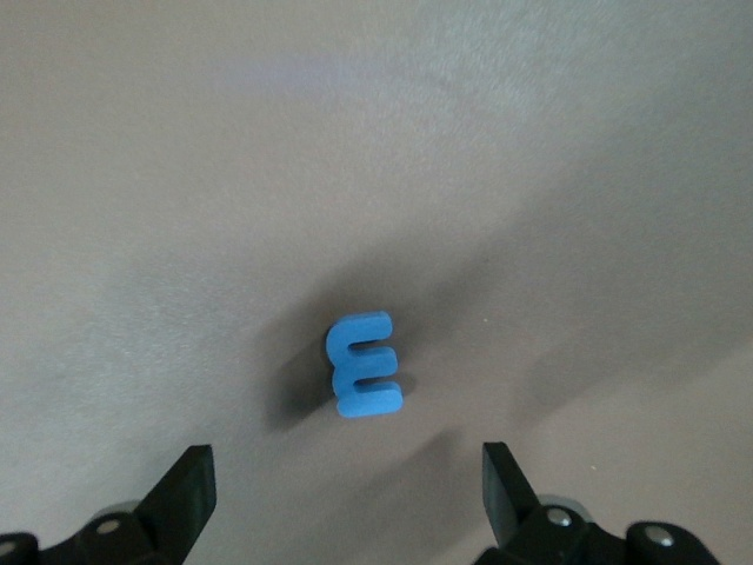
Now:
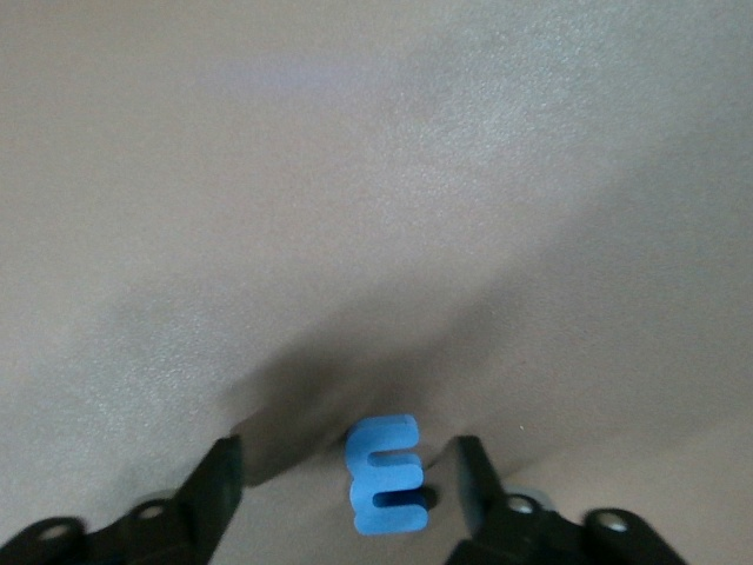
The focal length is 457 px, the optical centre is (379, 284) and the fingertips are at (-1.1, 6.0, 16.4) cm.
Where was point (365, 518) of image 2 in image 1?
[346, 403]
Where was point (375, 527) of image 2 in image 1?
[356, 411]
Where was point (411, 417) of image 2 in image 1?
[385, 313]
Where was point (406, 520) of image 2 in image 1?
[383, 404]
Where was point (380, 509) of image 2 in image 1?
[359, 394]
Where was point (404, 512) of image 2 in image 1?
[381, 397]
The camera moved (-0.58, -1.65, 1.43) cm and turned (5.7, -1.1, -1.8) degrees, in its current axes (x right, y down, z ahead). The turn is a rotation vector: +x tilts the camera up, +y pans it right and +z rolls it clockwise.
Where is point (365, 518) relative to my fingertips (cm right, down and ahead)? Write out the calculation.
Same point in image 1: (346, 403)
Lens distortion: small
With the camera's turn undone = (346, 403) rotated by (-5.7, 1.1, 1.8) degrees = (349, 452)
Parallax in y = 452 - 518 = -66 px
Pixels from centre = 452 - 284 = 168 px
Depth = (focal length · move down - pixels from centre · move ahead) / parallax = (457 · (-1.65) - 168 · 1.43) / (-66) = (-754.05 - 240.24) / (-66) = -994.29 / (-66) = 15.1 cm
Right of the camera = (x - centre x) · depth / focal length = (365 - 379) · 15.1 / 457 = -0.5 cm
Down from the camera = (y - centre y) · depth / focal length = (518 - 284) · 15.1 / 457 = 7.7 cm
Offset = (right, down, depth) - fingertips = (-0.5, 7.7, 15.1) - (-1.1, 6.0, 16.4) = (0.6, 1.7, -1.3) cm
Would the fingertips close on that exact spot? maybe
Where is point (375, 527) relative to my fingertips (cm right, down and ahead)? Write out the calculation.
Same point in image 1: (356, 411)
Lens distortion: small
With the camera's turn undone = (356, 411) rotated by (-5.7, 1.1, 1.8) degrees = (359, 461)
Parallax in y = 461 - 527 = -66 px
Pixels from centre = 461 - 284 = 177 px
Depth = (focal length · move down - pixels from centre · move ahead) / parallax = (457 · (-1.65) - 177 · 1.43) / (-66) = (-754.05 - 253.11) / (-66) = -1007.16 / (-66) = 15.3 cm
Right of the camera = (x - centre x) · depth / focal length = (375 - 379) · 15.3 / 457 = -0.1 cm
Down from the camera = (y - centre y) · depth / focal length = (527 - 284) · 15.3 / 457 = 8.1 cm
Offset = (right, down, depth) - fingertips = (-0.1, 8.1, 15.3) - (-1.1, 6.0, 16.4) = (1.0, 2.1, -1.1) cm
Would the fingertips close on that exact spot? no
